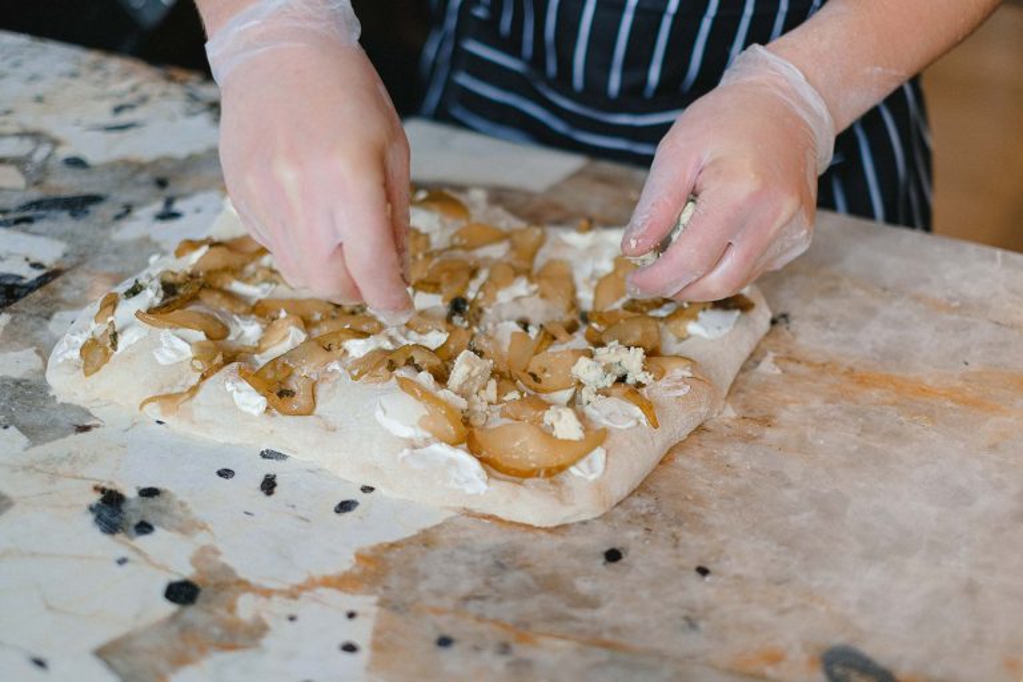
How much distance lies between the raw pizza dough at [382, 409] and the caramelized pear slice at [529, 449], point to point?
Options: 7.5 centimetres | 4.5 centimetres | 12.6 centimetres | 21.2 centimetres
7.5 centimetres
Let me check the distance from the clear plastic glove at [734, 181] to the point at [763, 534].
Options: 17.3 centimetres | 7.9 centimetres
17.3 centimetres
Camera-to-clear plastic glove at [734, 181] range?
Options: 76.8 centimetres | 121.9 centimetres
76.8 centimetres
